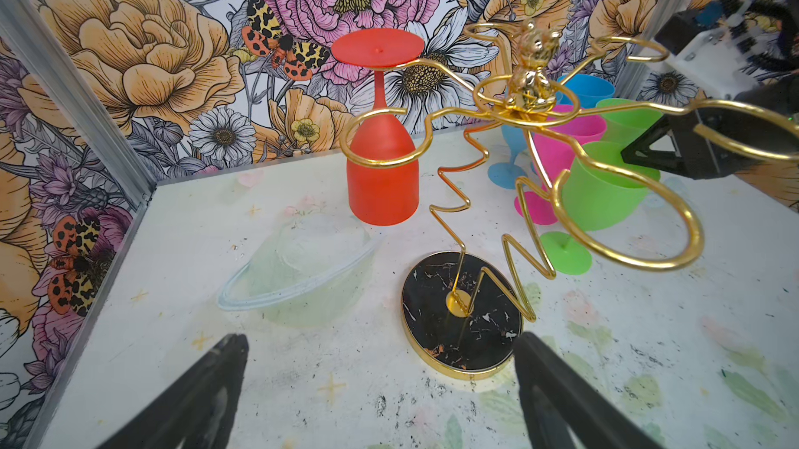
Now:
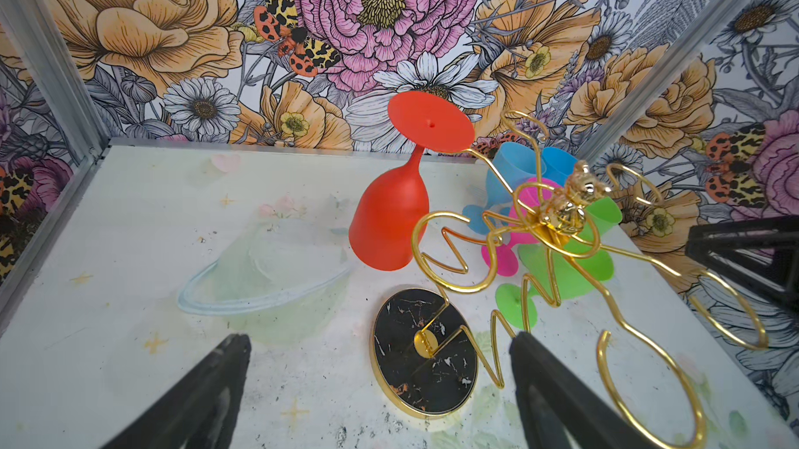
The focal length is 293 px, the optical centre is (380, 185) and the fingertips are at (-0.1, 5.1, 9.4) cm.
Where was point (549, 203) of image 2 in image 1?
[510, 84]
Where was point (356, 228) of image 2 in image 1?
[354, 191]
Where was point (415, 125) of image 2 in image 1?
[362, 53]
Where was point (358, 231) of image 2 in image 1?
[353, 190]
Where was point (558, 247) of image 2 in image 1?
[526, 122]
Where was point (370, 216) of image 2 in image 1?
[362, 172]
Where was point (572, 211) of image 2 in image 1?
[534, 82]
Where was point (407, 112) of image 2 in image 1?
[355, 46]
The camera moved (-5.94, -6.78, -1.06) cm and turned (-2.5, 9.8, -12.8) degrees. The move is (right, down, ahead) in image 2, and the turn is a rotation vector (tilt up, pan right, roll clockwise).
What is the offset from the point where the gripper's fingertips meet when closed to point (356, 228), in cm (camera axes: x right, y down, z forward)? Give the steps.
Same point in image 1: (354, 191)
Lens distortion: small
With the camera's turn undone = (354, 191) rotated by (2.5, -9.8, 12.8) degrees = (303, 166)
Shift in y = 166 - 228 = -62 px
Pixels from centre = 166 - 185 = -19 px
Depth = (focal length * move down - pixels from centre * move ahead) / shift = (293 * (-6.78) - (-19) * (-1.06)) / (-62) = (-1986.54 - 20.14) / (-62) = -2006.68 / (-62) = 32.4 cm
Right of the camera ~ -2.7 cm
Down from the camera ~ 4.4 cm
Offset = (right, down, depth) - fingertips = (-2.7, 4.4, 32.4) - (-0.1, 5.1, 9.4) = (-2.6, -0.7, 23.0) cm
Would closing now pinch that exact spot? no
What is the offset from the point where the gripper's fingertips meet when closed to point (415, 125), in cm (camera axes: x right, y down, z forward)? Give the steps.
Same point in image 1: (362, 53)
Lens distortion: small
With the camera's turn undone = (362, 53) rotated by (2.5, -9.8, 12.8) degrees = (343, 29)
Shift in y = 29 - 125 = -96 px
Pixels from centre = 29 - 185 = -156 px
Depth = (focal length * move down - pixels from centre * move ahead) / shift = (293 * (-6.78) - (-156) * (-1.06)) / (-96) = (-1986.54 - 165.36) / (-96) = -2151.9 / (-96) = 22.4 cm
Right of the camera ~ 2.7 cm
Down from the camera ~ -4.3 cm
Offset = (right, down, depth) - fingertips = (2.7, -4.3, 22.4) - (-0.1, 5.1, 9.4) = (2.8, -9.4, 13.0) cm
Would closing now pinch that exact spot? no
